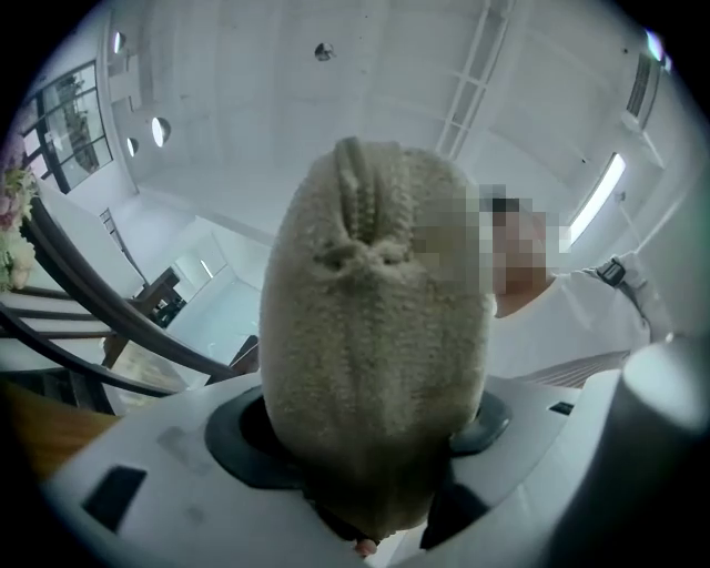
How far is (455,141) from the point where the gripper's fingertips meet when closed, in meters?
2.169

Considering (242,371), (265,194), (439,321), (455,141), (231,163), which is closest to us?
(439,321)

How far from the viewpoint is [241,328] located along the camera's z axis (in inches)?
99.49

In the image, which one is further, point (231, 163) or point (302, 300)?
point (231, 163)

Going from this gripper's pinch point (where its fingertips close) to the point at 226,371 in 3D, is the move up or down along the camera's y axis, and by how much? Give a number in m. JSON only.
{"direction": "down", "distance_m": 0.417}

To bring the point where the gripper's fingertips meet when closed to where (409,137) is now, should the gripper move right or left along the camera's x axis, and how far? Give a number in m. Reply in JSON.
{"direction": "right", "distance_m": 0.567}

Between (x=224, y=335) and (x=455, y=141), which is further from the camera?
(x=224, y=335)

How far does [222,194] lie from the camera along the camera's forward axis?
6.121ft

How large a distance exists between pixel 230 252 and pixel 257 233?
5.861 feet

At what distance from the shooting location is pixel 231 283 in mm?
2962

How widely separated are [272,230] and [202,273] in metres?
2.062

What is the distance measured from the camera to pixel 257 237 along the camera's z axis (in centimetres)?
167.6

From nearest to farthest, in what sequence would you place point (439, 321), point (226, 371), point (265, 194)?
point (439, 321), point (226, 371), point (265, 194)

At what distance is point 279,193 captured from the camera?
199.6 centimetres

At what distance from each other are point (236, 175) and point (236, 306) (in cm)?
234.7

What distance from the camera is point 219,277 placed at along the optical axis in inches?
105.66

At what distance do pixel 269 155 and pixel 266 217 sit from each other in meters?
1.604

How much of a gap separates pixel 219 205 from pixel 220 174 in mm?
1241

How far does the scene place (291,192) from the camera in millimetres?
2051

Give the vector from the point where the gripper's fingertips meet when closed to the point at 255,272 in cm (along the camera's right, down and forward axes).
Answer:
(-216.6, -27.6, 308.4)

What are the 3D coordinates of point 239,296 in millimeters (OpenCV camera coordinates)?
(-2327, 269, 2860)

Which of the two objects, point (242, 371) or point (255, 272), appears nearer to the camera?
point (242, 371)

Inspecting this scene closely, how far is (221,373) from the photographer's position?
0.659 m

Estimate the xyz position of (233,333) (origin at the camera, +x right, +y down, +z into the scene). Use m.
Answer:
(-2.159, 0.871, 2.441)

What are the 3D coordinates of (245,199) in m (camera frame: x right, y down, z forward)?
(-1.498, -1.114, 1.845)

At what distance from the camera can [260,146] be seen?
213.6cm

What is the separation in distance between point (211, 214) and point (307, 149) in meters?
1.643
